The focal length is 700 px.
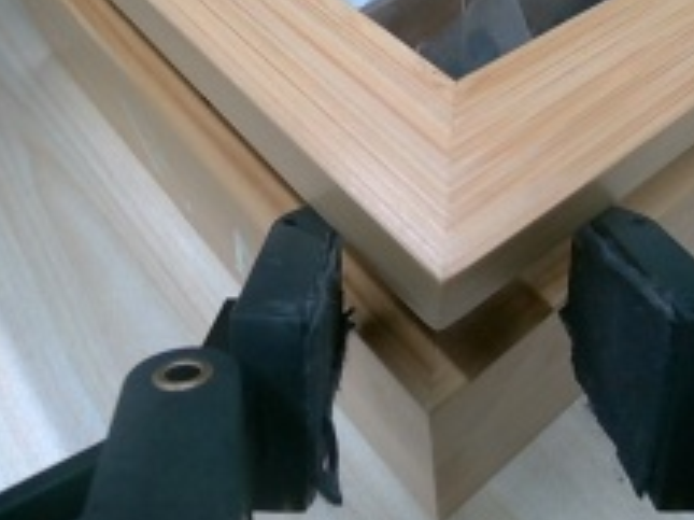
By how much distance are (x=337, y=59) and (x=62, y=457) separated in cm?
14.0

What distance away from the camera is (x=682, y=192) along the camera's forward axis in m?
0.113

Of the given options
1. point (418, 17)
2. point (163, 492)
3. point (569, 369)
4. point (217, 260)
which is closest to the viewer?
point (163, 492)

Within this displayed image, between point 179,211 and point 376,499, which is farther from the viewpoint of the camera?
point 179,211

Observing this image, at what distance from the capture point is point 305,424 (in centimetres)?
7.5

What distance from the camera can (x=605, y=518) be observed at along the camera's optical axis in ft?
0.536

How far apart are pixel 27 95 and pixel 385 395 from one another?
21.6 centimetres

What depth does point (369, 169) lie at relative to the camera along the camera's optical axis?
3.41 inches

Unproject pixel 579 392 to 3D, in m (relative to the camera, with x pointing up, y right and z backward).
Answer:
(-0.033, 0.058, -0.173)

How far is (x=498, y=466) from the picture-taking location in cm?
16.9

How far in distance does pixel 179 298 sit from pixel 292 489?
139mm

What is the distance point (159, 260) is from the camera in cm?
21.9

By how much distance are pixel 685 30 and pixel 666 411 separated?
0.057 meters

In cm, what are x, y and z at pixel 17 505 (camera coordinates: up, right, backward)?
(-2.1, -2.9, -6.5)

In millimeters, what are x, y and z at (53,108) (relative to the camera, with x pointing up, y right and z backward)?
(56, -107, -262)

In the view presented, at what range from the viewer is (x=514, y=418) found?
0.137m

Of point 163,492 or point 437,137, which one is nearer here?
point 163,492

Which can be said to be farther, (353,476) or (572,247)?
(353,476)

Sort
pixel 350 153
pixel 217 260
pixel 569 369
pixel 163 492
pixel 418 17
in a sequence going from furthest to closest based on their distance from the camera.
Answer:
1. pixel 217 260
2. pixel 418 17
3. pixel 569 369
4. pixel 350 153
5. pixel 163 492

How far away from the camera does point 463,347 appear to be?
0.094m

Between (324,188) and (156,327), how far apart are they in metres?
0.129

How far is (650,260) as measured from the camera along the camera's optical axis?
0.259 feet

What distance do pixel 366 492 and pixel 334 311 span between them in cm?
10.3
